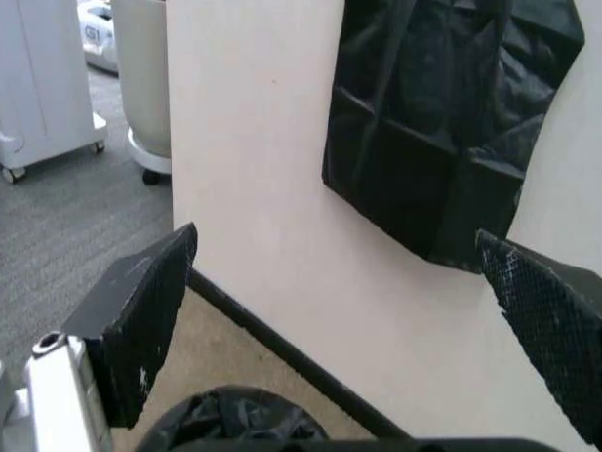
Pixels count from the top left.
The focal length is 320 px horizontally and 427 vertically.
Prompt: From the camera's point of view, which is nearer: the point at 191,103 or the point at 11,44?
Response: the point at 191,103

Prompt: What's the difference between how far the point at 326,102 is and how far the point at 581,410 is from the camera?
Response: 463mm

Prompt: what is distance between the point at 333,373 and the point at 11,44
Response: 1130mm

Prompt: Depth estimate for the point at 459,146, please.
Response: 392mm

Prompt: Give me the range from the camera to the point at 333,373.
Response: 728mm

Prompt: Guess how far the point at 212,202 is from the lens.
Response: 763mm

